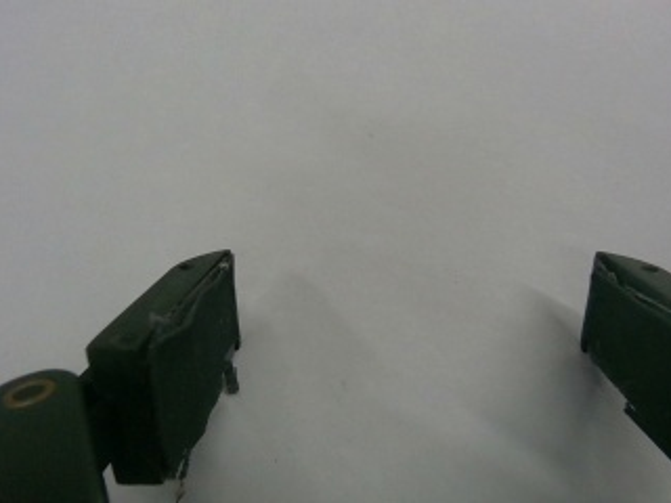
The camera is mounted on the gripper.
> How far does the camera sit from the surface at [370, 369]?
102 mm
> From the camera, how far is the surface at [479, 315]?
107 mm
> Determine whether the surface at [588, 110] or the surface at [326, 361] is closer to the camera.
The surface at [326, 361]
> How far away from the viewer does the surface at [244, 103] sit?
145 mm
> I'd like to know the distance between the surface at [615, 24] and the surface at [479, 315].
136 mm
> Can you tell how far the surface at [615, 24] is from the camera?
163 mm
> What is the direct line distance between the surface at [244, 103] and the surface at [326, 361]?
86 mm
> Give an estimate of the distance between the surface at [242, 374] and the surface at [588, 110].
131 mm
